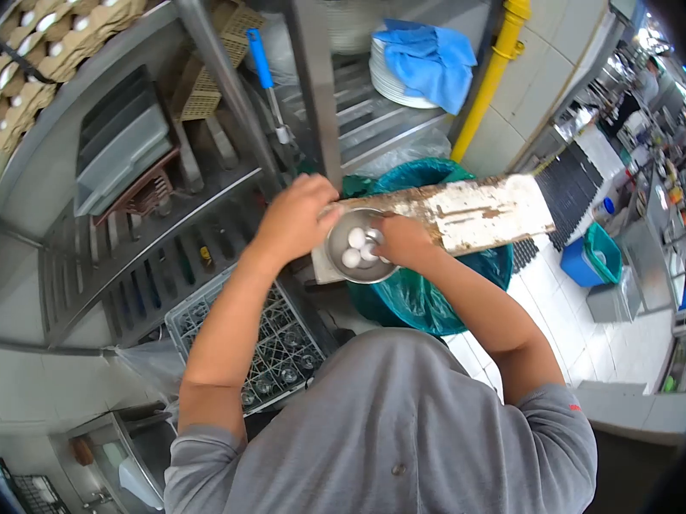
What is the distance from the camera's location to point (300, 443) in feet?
0.690

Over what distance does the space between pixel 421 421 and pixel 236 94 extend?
510 mm

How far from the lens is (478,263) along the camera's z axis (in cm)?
69.5

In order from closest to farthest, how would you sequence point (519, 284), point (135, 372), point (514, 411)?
point (514, 411) < point (135, 372) < point (519, 284)

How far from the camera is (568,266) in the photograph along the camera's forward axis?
1.447 metres

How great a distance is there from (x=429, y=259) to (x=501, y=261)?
1.249ft

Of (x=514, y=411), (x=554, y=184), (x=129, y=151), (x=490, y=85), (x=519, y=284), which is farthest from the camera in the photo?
(x=554, y=184)

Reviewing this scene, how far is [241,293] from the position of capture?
13.39 inches

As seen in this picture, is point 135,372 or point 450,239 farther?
point 135,372

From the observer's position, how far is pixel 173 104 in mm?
542

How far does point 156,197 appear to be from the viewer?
1.851ft

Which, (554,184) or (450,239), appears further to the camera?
(554,184)

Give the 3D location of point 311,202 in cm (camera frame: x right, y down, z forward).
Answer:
(-4.4, -7.6, 36.0)

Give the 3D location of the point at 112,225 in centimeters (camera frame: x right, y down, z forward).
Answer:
(-68.3, -9.0, 55.6)

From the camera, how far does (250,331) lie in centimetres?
35.5

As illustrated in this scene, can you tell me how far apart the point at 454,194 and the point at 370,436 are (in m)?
0.635

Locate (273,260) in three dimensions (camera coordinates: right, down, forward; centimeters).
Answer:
(-9.6, 0.5, 35.5)

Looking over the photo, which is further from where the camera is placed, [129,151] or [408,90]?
[408,90]

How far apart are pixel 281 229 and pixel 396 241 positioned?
21.4cm

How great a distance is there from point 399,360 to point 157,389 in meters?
1.307

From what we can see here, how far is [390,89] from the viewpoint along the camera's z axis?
1.832 ft

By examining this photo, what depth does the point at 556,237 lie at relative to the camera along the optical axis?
5.096 feet

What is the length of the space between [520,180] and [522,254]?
1.143 m
